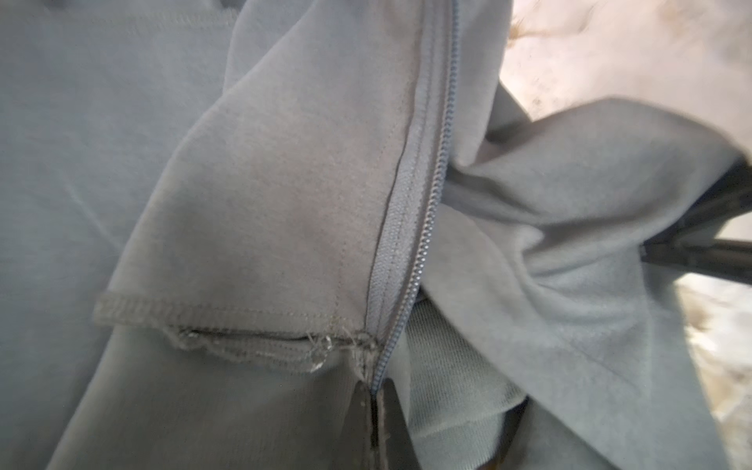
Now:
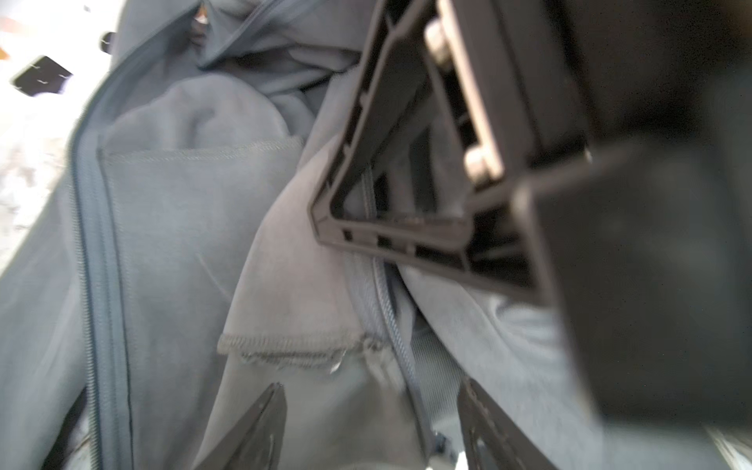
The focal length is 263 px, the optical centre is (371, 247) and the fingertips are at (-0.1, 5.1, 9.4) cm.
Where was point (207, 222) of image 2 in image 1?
[82, 134]
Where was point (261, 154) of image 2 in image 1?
[174, 32]
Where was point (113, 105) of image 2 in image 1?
out of view
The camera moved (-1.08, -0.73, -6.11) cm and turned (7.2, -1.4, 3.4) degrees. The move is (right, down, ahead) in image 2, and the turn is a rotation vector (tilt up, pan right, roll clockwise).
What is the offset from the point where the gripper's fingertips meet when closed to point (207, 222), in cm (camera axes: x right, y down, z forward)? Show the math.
Match in image 1: (82, 134)
Lens distortion: small
Without the rotation = (82, 134) rotated by (-7.2, 1.4, -3.4) degrees = (102, 189)
Shift in x = 102 - 207 = -105 px
Pixels from centre = 102 - 371 = -269 px
Depth = (focal length * move right - pixels from centre * move ahead) / shift = (263 * (-1.08) - (-269) * (-6.11)) / (-105) = (-284.04 - 1643.59) / (-105) = -1927.63 / (-105) = 18.4 cm
Right of the camera = (x - centre x) * depth / focal length = (207 - 371) * 18.4 / 263 = -11.5 cm
Down from the camera = (y - centre y) * depth / focal length = (222 - 247) * 18.4 / 263 = -1.7 cm
From the fingertips = (right, down, depth) - fingertips = (-11.5, -1.7, 18.4) - (-0.1, 5.1, 9.4) = (-11.4, -6.8, 9.0) cm
Between the fingers? no
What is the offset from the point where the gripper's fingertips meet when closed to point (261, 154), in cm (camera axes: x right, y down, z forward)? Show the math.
Match in image 1: (174, 32)
Lens distortion: small
Without the rotation = (174, 32) rotated by (-7.2, 1.4, -3.4) degrees = (189, 95)
Shift in x = 189 - 261 = -72 px
Pixels from centre = 189 - 371 = -182 px
Depth = (focal length * move right - pixels from centre * move ahead) / shift = (263 * (-1.08) - (-182) * (-6.11)) / (-72) = (-284.04 - 1112.02) / (-72) = -1396.06 / (-72) = 19.4 cm
Right of the camera ~ -8.1 cm
Down from the camera ~ -6.4 cm
From the fingertips = (right, down, depth) - fingertips = (-8.1, -6.4, 19.4) - (-0.1, 5.1, 9.4) = (-8.0, -11.5, 10.0) cm
Between the fingers? no
